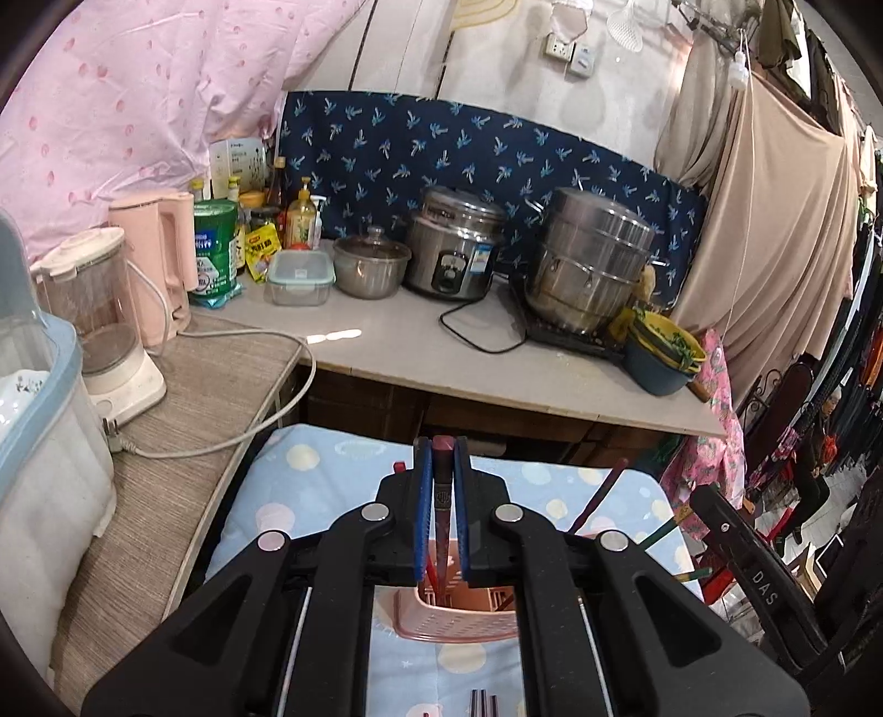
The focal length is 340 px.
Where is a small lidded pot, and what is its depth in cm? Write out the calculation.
Location: (371, 265)
Endpoints: (333, 263), (407, 263)
Size in the image = 407 - 333 = 74 px
True size: about 17.1 cm
Depth = focal length * true size / size in the image = 340 * 17.1 / 74 = 78.6 cm
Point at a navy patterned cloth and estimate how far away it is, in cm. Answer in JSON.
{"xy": [469, 149], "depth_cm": 85.4}
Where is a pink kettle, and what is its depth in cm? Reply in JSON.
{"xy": [160, 254], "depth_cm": 36.3}
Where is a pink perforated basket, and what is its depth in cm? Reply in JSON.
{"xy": [458, 621], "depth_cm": 20.8}
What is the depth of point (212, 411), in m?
0.365
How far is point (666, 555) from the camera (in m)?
0.382
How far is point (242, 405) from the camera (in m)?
0.388
